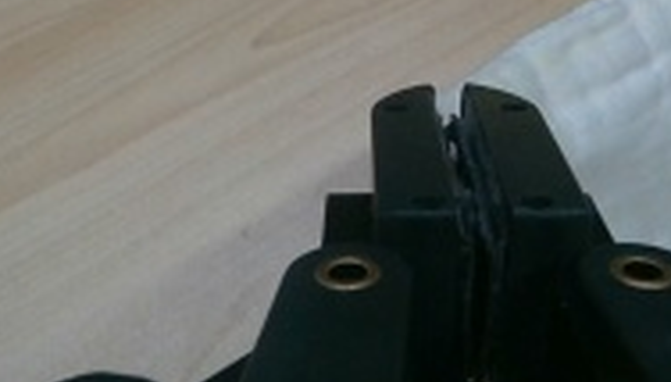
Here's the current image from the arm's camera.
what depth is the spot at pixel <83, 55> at 22.7 centimeters
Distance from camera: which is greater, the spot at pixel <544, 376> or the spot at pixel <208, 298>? The spot at pixel <208, 298>
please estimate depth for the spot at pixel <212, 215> 20.3 centimeters
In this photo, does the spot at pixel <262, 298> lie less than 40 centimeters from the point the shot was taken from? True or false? True
